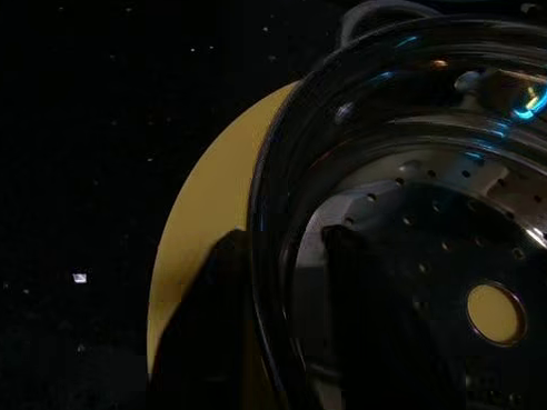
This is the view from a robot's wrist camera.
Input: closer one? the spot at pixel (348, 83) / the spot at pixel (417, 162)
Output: The spot at pixel (348, 83), I think.
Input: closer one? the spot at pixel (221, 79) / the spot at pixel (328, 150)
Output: The spot at pixel (328, 150), I think.
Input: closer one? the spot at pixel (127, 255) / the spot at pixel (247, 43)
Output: The spot at pixel (127, 255), I think.
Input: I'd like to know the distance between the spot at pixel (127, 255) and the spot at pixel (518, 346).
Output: It comes to 0.139 m.
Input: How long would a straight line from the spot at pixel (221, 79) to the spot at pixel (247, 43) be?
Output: Around 0.030 m, point to point.
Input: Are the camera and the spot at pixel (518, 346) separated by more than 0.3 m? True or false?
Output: False.
